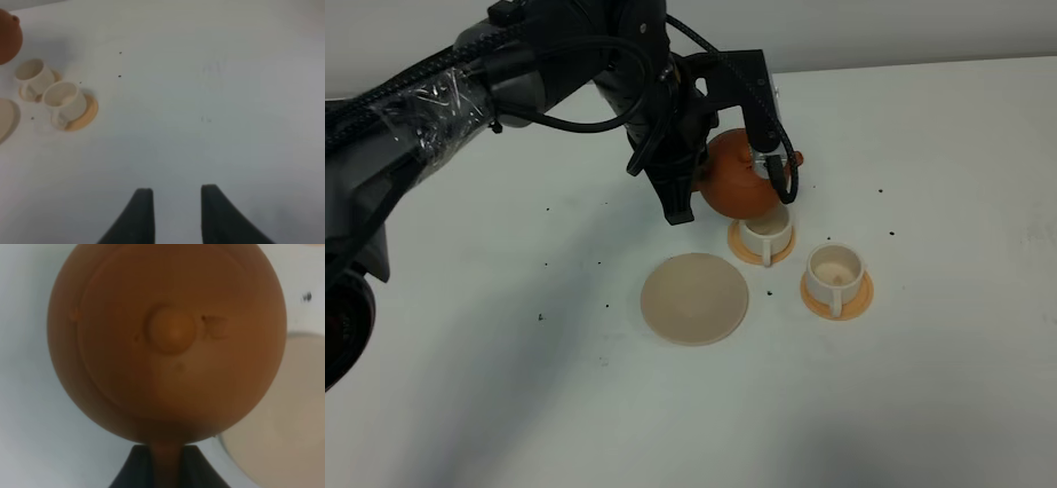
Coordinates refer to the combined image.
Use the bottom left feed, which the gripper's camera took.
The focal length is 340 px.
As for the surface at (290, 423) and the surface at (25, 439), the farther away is the surface at (25, 439).
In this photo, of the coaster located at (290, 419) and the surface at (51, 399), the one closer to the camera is the coaster located at (290, 419).
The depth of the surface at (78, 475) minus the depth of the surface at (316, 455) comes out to 1.6 inches.
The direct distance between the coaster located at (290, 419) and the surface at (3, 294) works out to 8.9 inches.
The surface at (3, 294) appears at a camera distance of 10.1 inches.
